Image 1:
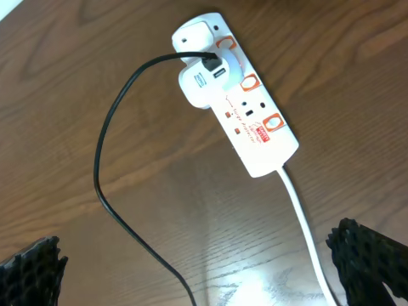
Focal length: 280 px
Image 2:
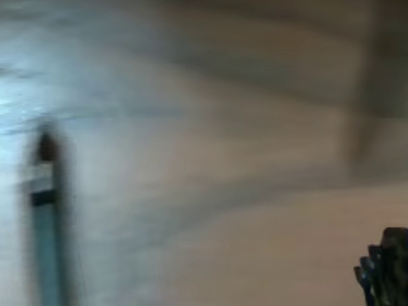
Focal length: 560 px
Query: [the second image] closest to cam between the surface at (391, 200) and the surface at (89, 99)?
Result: the surface at (89, 99)
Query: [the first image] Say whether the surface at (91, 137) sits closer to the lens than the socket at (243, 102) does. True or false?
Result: false
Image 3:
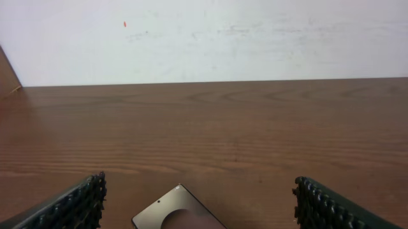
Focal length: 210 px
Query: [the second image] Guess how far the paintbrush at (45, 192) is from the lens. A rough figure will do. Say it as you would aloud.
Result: eleven centimetres
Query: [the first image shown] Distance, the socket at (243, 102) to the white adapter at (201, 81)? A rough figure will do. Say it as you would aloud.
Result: six centimetres
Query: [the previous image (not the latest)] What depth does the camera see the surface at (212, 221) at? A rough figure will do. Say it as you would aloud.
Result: twelve centimetres
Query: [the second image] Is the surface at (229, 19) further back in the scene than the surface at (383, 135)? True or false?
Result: false
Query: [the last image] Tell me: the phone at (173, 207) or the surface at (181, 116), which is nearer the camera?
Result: the phone at (173, 207)
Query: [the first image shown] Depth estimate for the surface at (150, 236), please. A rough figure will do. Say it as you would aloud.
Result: thirty-nine centimetres
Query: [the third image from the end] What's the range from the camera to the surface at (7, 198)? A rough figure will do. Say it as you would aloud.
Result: forty-four centimetres
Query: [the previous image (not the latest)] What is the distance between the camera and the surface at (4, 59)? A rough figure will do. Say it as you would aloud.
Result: nine centimetres
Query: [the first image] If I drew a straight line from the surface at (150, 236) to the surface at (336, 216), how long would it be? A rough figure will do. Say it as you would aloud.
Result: twenty-four centimetres
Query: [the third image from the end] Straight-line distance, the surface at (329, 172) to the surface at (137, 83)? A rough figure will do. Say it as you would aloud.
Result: twenty-seven centimetres
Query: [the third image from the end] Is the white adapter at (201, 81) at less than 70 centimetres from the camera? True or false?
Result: true
